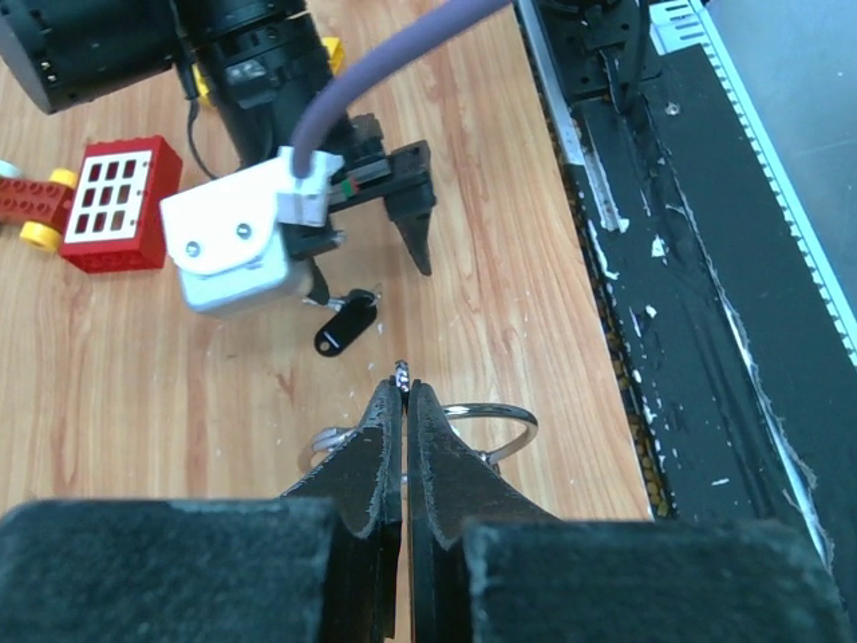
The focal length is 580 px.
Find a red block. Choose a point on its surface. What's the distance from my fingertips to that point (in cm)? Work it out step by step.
Where the fingertips would meet: at (406, 395), depth ≈ 14.9 cm
Red block: at (131, 168), depth ≈ 42.3 cm
Ahead = object depth - fingertip depth = 42.3 - 14.9 = 27.4 cm
Right of the fingertips ≈ -20.4 cm
Down from the fingertips ≈ -13.4 cm
Straight-line distance = sqrt(ahead^2 + right^2 + down^2) = sqrt(27.4^2 + (-20.4)^2 + (-13.4)^2) = 36.7 cm
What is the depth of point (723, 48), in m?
0.41
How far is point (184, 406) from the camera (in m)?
0.38
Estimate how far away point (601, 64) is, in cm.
41.5
